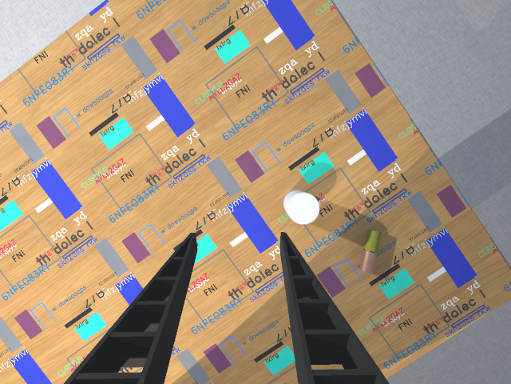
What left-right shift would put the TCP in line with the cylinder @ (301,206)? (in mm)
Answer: 79 millimetres right
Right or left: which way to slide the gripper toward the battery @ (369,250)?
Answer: Right
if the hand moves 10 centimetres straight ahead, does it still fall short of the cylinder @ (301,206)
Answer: Yes
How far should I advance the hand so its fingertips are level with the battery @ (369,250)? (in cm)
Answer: 22.2 centimetres
